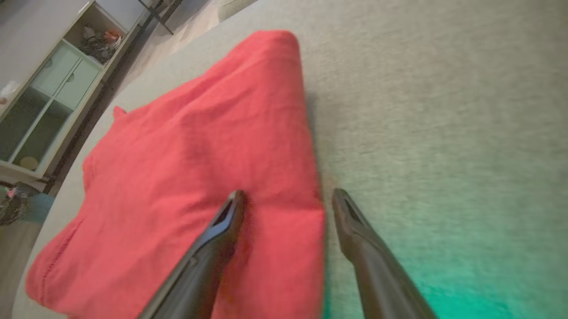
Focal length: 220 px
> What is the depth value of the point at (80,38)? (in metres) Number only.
1.845
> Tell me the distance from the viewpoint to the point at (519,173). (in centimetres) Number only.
6.8
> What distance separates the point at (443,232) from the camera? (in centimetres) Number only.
7.3
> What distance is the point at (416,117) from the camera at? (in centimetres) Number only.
9.1
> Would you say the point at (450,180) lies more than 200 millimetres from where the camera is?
No
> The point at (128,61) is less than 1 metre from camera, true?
No
